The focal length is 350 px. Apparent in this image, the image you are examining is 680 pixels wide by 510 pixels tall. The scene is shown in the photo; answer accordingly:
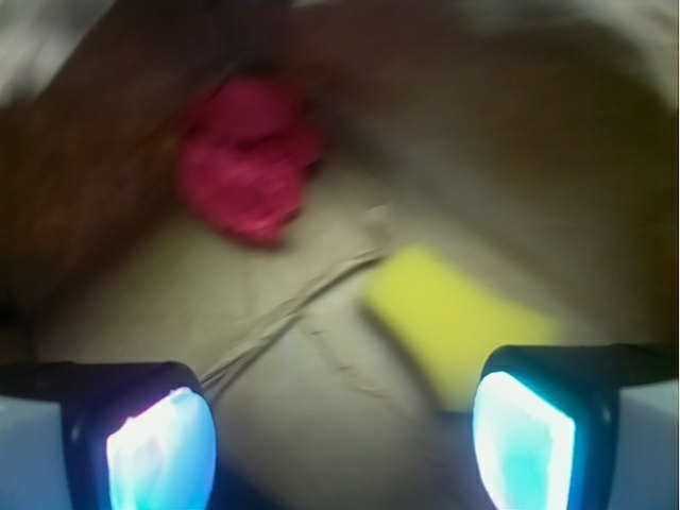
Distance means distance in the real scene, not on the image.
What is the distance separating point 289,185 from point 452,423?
10.2 centimetres

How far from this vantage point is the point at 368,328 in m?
0.132

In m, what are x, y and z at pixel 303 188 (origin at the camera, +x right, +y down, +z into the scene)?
(-0.008, -0.030, 0.149)

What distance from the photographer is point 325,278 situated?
0.452 feet

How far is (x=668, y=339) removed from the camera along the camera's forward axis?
0.109 metres

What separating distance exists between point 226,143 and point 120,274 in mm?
79

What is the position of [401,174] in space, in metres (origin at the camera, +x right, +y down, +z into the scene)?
(0.033, -0.036, 0.147)

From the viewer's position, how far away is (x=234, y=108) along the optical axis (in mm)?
113

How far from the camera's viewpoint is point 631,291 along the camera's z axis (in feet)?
0.374

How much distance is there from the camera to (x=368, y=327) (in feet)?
0.433

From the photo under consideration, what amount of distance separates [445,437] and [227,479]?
7.9 cm

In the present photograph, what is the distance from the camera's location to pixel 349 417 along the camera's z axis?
12.5cm

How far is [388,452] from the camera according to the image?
120 mm

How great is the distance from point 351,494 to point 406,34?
155 millimetres

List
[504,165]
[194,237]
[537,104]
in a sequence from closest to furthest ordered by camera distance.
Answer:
[537,104] < [504,165] < [194,237]

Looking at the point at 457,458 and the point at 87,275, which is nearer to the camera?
the point at 457,458

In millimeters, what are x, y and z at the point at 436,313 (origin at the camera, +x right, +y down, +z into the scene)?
(35, 16, 107)

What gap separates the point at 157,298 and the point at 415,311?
10.3 cm

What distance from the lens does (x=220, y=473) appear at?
122 mm

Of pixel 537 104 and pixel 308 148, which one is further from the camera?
pixel 308 148

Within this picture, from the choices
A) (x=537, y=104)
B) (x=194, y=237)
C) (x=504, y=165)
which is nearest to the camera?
(x=537, y=104)

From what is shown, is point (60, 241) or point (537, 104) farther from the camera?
point (60, 241)

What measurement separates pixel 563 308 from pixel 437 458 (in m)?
0.073
